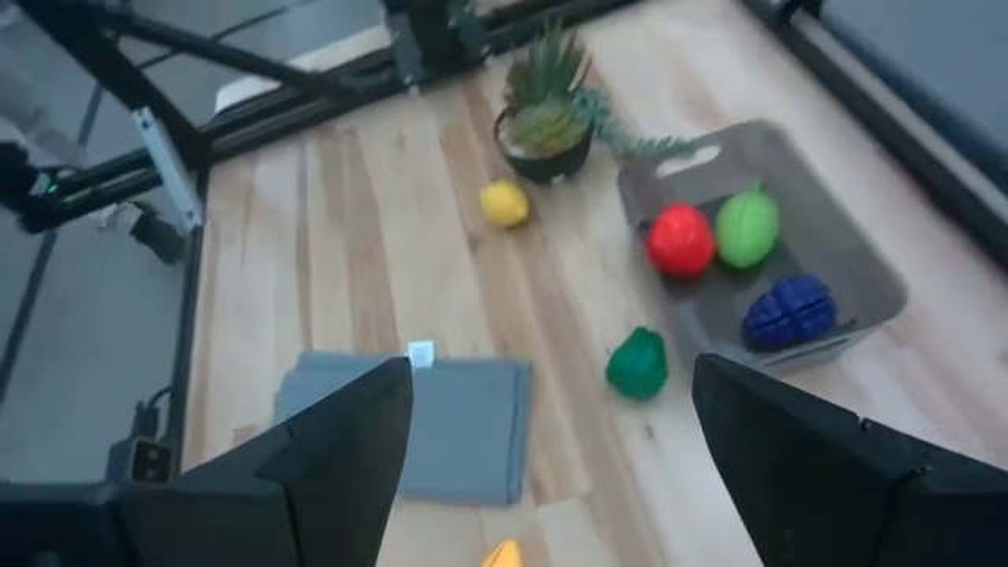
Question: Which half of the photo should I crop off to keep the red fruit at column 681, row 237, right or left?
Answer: left

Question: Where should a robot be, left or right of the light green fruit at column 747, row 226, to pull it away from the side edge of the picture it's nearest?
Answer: left

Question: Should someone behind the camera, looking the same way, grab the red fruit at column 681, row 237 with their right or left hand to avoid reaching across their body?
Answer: right

